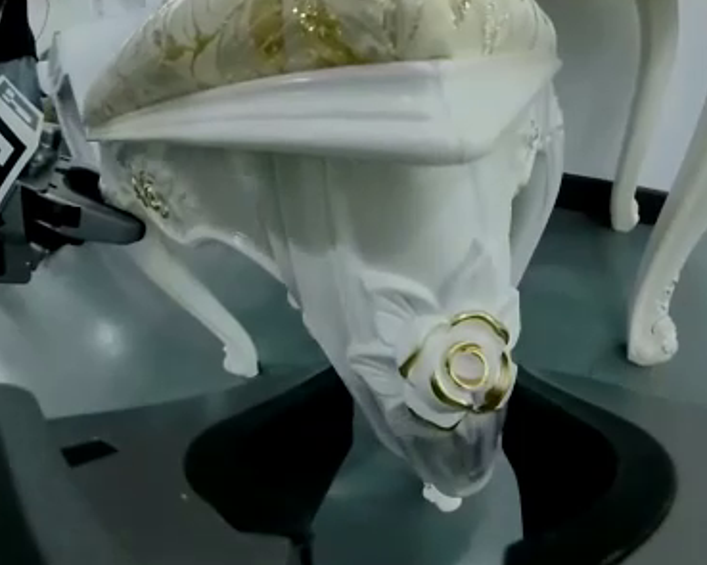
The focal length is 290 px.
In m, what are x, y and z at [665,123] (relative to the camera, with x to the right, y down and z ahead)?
(0.563, -0.275, 0.275)

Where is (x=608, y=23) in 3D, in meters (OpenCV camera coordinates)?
(0.407, -0.432, 0.235)

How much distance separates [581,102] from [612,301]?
1.267 feet

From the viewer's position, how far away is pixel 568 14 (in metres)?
0.27

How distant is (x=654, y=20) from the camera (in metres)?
0.15

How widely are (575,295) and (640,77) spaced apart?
15.17 inches

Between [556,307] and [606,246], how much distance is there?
20.0 cm

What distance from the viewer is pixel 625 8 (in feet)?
0.65

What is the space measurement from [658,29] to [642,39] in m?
0.03

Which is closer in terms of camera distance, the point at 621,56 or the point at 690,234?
the point at 690,234

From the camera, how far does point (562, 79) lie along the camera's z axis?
0.35 m

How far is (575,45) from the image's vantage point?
0.971 ft

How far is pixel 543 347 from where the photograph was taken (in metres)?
0.36

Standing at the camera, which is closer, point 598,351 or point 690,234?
point 690,234

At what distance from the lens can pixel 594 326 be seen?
1.147 ft

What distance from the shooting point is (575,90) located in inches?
13.86

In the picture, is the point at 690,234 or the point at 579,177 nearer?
the point at 690,234

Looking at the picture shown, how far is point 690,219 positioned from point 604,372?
0.24 m

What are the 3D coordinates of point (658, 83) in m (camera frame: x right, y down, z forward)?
(0.448, -0.290, 0.208)

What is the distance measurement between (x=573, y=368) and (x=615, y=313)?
0.460 feet

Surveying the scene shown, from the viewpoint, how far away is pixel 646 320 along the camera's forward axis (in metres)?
0.22
